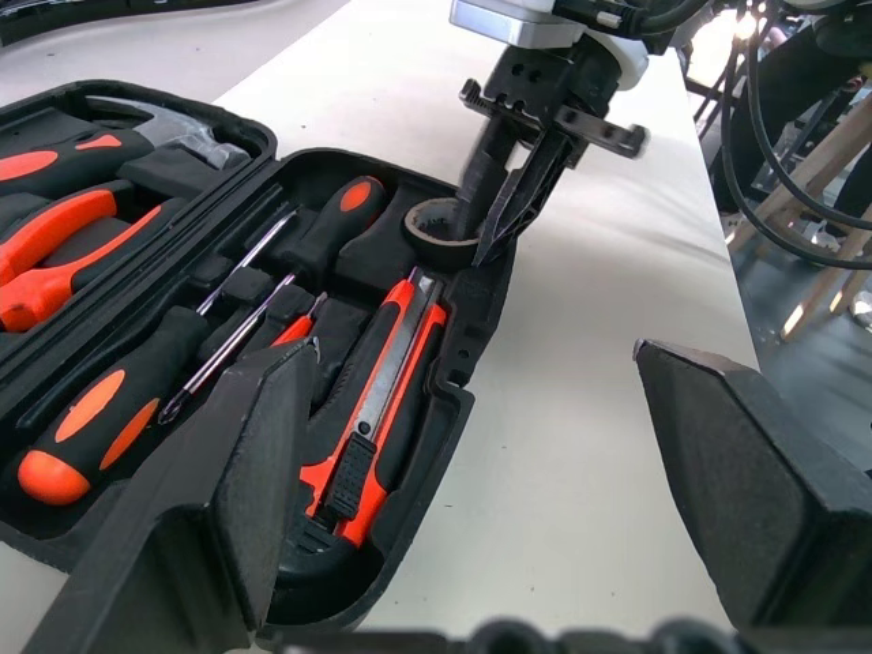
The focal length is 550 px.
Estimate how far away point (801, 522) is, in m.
0.062
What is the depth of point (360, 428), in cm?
19.0
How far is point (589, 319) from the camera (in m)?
0.282
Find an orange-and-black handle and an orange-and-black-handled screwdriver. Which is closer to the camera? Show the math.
Orange-and-black handle: at (104, 421), depth ~ 17.7 cm
Orange-and-black-handled screwdriver: at (37, 292), depth ~ 20.6 cm
Compare the depths: 17.7 < 20.6
Closer: orange-and-black handle
